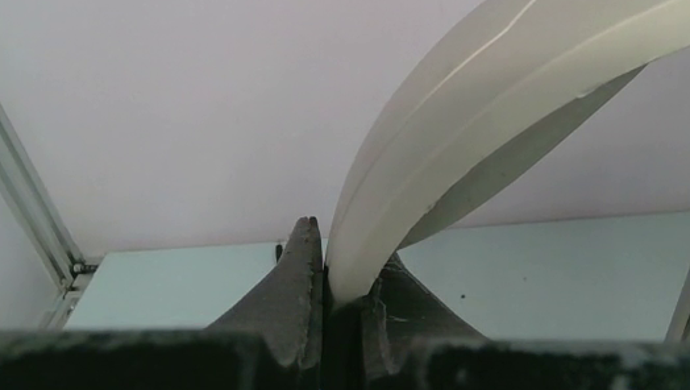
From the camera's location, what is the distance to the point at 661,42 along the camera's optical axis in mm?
72

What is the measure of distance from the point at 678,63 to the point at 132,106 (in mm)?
554

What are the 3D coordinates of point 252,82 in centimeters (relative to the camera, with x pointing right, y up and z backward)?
(-9.4, 11.5, -57.4)

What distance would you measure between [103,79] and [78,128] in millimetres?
74

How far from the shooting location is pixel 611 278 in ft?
1.873

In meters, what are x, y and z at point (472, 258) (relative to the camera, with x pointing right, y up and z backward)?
(0.139, -0.069, -0.622)

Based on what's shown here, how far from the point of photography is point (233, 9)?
0.529 m

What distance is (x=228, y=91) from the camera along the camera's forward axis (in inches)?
22.92

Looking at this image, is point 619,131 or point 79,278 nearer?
point 619,131

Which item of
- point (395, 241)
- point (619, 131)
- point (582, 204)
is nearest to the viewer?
point (395, 241)

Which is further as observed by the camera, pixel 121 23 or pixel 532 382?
pixel 121 23

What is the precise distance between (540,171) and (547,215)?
0.208 ft

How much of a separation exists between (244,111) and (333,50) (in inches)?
4.67

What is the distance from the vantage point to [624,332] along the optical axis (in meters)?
0.518

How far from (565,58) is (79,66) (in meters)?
0.595

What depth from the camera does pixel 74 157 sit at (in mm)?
645

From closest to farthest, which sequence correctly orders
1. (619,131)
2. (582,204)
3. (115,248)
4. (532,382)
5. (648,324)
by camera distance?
(532,382)
(648,324)
(619,131)
(582,204)
(115,248)

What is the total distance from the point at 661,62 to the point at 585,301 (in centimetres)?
24.3

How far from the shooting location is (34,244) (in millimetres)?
695

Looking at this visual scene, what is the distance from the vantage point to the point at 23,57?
1.878ft

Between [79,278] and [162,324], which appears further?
[79,278]

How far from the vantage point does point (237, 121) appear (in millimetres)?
603

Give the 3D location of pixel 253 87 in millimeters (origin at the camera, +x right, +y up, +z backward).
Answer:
(-94, 110, -578)
